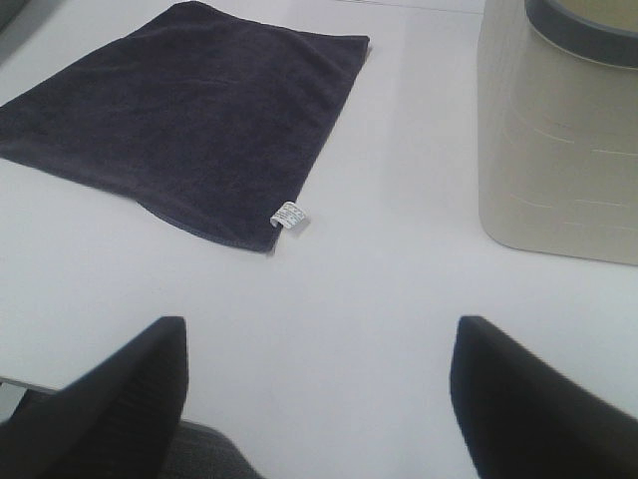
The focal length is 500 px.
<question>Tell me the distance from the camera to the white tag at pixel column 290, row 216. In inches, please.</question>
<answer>17.5 inches</answer>
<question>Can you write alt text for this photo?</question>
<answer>A dark cloth lies flat on a white table near a beige bin, with two dark gripper fingers in the foreground.</answer>
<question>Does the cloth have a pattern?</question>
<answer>No, the cloth looks plain and dark, with no printed pattern.</answer>
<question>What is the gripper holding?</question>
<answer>The gripper isn't holding anything; its fingers are apart with nothing between them.</answer>
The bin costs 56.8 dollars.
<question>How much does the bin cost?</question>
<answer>56.8 dollars</answer>
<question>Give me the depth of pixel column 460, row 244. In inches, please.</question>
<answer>17.1 inches</answer>
